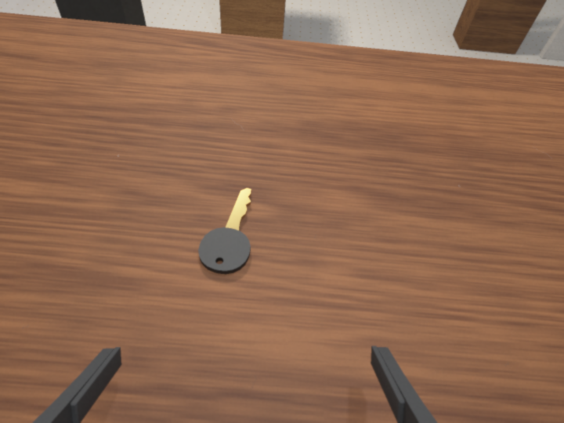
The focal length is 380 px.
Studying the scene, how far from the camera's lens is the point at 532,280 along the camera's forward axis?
0.198 metres

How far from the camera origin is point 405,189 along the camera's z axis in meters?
0.233

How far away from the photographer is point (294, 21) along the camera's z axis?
2135 millimetres

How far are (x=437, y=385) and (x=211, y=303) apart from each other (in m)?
0.106

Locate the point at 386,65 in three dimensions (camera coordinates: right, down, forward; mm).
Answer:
(89, -124, 323)

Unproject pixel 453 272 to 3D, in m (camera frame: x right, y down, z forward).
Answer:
(0.089, 0.032, 0.198)

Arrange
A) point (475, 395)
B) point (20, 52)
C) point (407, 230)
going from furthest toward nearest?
point (20, 52) → point (407, 230) → point (475, 395)

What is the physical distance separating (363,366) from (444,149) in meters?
0.164

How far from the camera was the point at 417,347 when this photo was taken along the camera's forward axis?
172 mm

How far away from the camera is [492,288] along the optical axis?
0.194 meters

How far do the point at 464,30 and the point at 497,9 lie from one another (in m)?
0.173

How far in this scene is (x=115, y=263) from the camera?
0.614ft

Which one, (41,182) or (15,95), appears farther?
(15,95)

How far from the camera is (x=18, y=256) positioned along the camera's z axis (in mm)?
186

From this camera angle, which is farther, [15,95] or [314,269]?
[15,95]

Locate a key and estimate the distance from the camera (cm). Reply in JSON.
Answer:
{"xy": [227, 241], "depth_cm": 19.6}

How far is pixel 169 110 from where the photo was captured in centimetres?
26.5

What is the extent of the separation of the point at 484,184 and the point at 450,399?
0.455 feet
